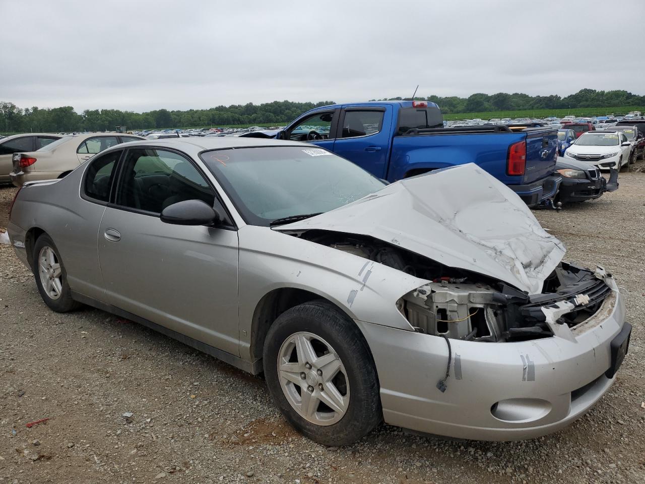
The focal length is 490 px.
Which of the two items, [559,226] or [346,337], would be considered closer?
[346,337]

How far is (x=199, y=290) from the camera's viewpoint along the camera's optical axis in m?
3.02

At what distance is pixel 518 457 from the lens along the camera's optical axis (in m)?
2.49

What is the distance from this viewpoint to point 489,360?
6.87 ft

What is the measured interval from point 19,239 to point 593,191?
10056 millimetres

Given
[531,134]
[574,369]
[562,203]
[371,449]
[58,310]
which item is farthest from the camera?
[562,203]

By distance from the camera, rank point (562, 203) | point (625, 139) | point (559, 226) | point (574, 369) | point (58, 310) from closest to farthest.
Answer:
point (574, 369), point (58, 310), point (559, 226), point (562, 203), point (625, 139)

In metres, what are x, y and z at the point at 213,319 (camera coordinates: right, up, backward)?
(-0.67, -0.48, -2.99)

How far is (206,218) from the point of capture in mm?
2830

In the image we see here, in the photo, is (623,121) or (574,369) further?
(623,121)

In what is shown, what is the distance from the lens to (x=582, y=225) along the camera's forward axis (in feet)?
28.1

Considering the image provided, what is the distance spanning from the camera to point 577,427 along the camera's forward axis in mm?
2727

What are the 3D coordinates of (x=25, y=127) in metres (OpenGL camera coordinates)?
(-18.64, 7.17, -30.67)

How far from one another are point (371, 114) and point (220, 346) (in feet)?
16.9

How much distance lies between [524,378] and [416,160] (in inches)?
194

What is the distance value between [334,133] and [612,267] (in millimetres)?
4181

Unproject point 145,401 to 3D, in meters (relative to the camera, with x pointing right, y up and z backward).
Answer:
(-1.12, -1.00, -3.08)

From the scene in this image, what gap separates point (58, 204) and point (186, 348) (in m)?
1.71

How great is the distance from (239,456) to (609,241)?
6646 millimetres

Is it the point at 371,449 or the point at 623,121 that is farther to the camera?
the point at 623,121

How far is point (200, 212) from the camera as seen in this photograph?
2.83 m

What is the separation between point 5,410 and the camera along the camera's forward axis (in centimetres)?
298

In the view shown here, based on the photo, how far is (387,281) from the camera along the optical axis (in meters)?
2.25
